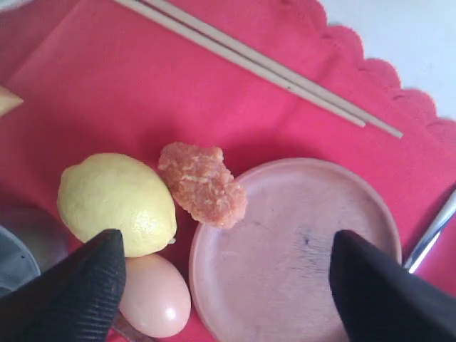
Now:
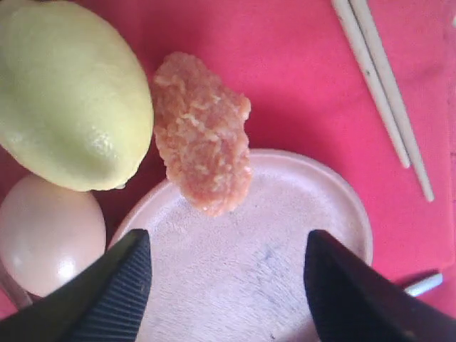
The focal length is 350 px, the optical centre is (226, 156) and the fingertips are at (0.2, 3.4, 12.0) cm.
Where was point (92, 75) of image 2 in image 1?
[119, 184]
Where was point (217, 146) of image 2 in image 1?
[209, 184]
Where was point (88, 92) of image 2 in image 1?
[121, 195]
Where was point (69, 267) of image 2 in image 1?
[169, 307]
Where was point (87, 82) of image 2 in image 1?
[117, 189]
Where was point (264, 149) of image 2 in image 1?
[249, 170]
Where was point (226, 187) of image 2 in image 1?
[226, 204]
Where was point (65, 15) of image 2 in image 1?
[94, 162]
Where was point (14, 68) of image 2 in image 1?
[81, 202]
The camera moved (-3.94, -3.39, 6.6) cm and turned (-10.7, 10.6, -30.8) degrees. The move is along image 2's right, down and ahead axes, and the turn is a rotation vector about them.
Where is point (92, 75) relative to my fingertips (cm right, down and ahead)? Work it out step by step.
Match in image 1: (119, 184)
Lens distortion: small
Corrected for the turn = (119, 184) rotated by (10.7, -10.6, 30.8) degrees = (62, 38)
Parallax in y = 38 - 75 = -37 px
Pixels from centre = 38 - 156 = -118 px
Depth = (focal length · move down - pixels from centre · move ahead) / parallax = (350 · (-3.39) - (-118) · 6.6) / (-37) = (-1186.5 - (-778.8)) / (-37) = -407.7 / (-37) = 11.0 cm
Right of the camera = (x - centre x) · depth / focal length = (92 - 226) · 11.0 / 350 = -4.2 cm
Down from the camera = (y - centre y) · depth / focal length = (75 - 156) · 11.0 / 350 = -2.5 cm
Offset = (right, down, depth) - fingertips = (-4.2, -2.5, 11.0) - (0.2, 3.4, 12.0) = (-4.4, -5.9, -1.0) cm
Between the fingers? no
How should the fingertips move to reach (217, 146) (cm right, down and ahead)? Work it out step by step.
Match in image 1: (209, 184)
Lens distortion: small
Corrected for the turn = (209, 184) rotated by (10.7, -10.6, 30.8) degrees = (151, 91)
Parallax in x = 151 - 217 = -66 px
Pixels from centre = 151 - 226 = -75 px
Depth = (focal length · move right - pixels from centre · move ahead) / parallax = (350 · (-3.94) - (-75) · 6.6) / (-66) = (-1379 - (-495)) / (-66) = -884 / (-66) = 13.4 cm
Right of the camera = (x - centre x) · depth / focal length = (217 - 226) · 13.4 / 350 = -0.3 cm
Down from the camera = (y - centre y) · depth / focal length = (146 - 156) · 13.4 / 350 = -0.4 cm
Offset = (right, down, depth) - fingertips = (-0.3, -0.4, 13.4) - (0.2, 3.4, 12.0) = (-0.5, -3.8, 1.4) cm
Between the fingers? no
